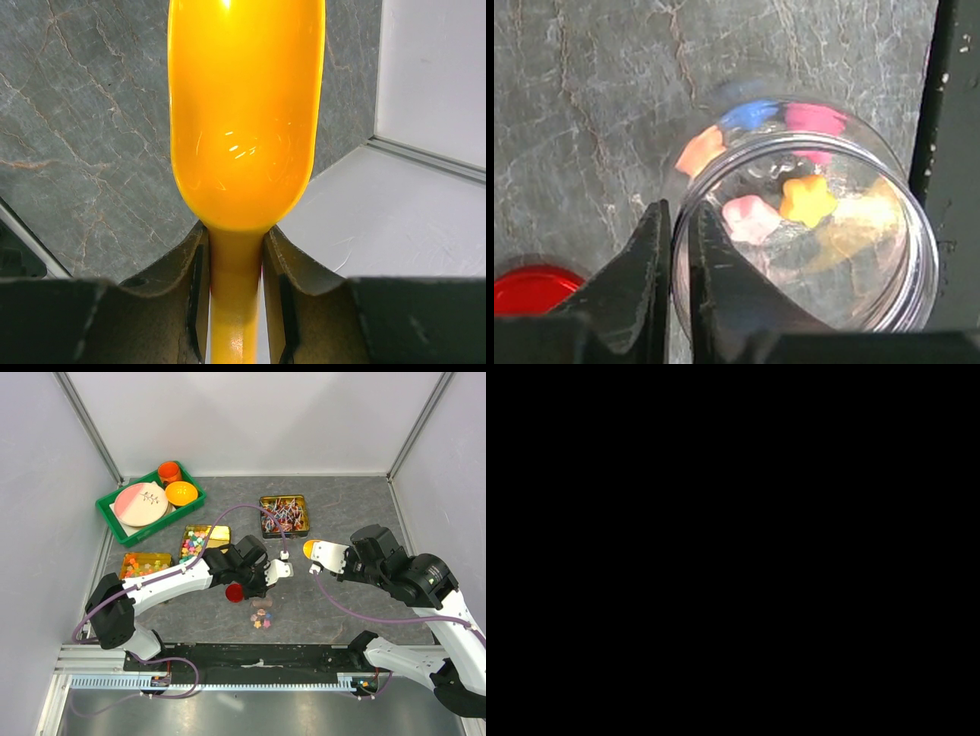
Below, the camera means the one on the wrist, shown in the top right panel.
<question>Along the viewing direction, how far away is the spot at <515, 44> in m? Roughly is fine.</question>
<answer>0.23 m</answer>
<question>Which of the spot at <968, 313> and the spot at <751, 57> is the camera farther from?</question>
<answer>The spot at <968, 313></answer>
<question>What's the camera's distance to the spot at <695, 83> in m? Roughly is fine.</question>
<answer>0.25 m</answer>
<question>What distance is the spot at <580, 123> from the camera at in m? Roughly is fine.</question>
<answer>0.24 m</answer>
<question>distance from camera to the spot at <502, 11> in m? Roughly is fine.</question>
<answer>0.23 m</answer>
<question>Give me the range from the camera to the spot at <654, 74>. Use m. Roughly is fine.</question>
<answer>0.24 m</answer>
